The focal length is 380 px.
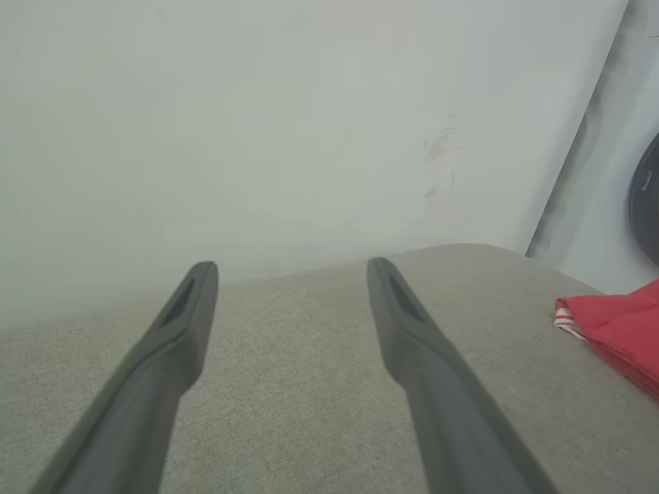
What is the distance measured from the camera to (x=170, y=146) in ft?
1.433

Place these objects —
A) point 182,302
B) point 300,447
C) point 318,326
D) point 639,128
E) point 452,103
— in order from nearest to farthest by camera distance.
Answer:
point 182,302 < point 300,447 < point 318,326 < point 452,103 < point 639,128

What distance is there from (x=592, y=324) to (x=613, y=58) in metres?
0.797

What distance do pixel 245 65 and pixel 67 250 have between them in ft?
0.986

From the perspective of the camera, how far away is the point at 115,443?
0.058 meters

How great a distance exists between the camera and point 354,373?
273mm

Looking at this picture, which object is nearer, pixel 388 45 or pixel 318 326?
pixel 318 326

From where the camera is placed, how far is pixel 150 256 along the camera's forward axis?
0.474m

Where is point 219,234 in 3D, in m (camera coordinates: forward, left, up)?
(0.522, 0.153, 0.018)

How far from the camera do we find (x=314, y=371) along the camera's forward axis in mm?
270

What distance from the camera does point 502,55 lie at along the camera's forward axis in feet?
2.328

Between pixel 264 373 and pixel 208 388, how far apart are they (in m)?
0.039

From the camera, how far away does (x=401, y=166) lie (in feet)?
2.231

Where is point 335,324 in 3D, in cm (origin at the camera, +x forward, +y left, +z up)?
(32.8, -0.5, -6.6)

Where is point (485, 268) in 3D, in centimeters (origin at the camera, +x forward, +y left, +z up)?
(48.7, -19.5, -2.7)

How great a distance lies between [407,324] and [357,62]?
545 mm

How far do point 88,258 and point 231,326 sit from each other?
242 millimetres

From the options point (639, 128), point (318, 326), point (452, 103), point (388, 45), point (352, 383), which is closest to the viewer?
point (352, 383)

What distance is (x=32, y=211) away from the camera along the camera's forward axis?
37.9 cm

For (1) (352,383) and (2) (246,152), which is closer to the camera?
(1) (352,383)

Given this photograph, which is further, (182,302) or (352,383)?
(352,383)

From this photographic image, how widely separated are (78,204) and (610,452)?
0.516 m

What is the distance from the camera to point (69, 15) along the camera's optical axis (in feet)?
1.100
